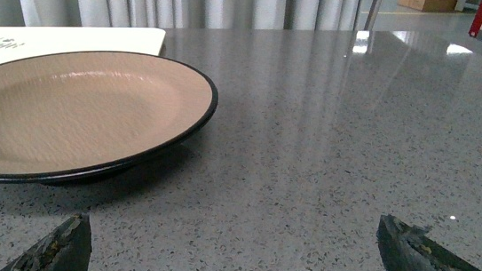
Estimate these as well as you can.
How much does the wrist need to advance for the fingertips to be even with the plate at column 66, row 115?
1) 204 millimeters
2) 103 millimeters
1
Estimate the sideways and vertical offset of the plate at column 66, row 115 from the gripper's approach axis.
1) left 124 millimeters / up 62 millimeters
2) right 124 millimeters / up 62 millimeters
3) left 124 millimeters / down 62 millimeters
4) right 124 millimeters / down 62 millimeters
3
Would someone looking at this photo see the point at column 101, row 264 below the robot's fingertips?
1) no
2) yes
2
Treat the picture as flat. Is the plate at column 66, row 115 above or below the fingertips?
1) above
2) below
1
